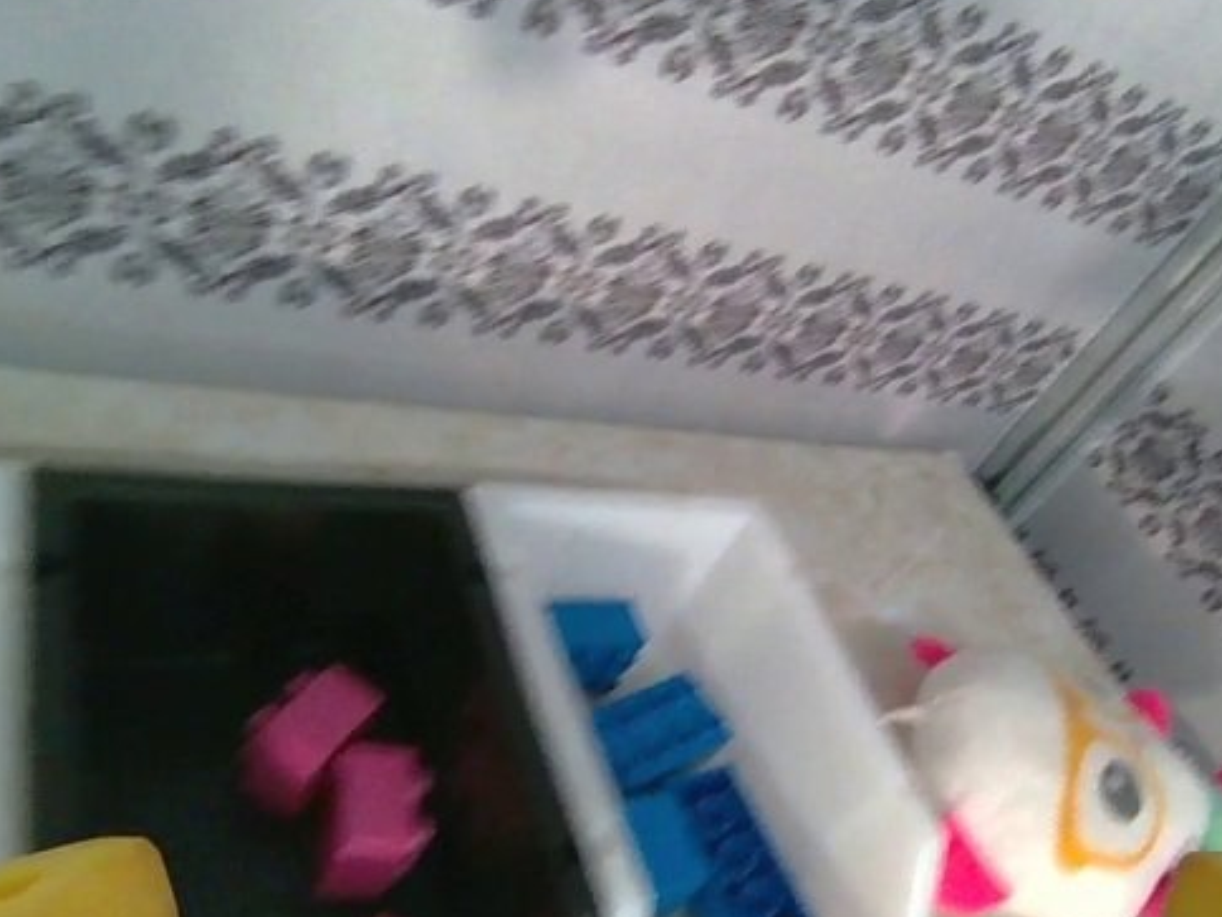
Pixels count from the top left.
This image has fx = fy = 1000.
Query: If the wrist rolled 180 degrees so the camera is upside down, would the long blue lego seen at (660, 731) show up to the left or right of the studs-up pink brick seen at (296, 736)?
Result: Left.
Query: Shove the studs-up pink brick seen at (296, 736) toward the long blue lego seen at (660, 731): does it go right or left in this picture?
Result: Right.
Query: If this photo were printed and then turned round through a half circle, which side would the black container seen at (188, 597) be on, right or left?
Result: Right.
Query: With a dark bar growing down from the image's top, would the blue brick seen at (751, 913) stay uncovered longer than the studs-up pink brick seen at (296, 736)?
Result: Yes.
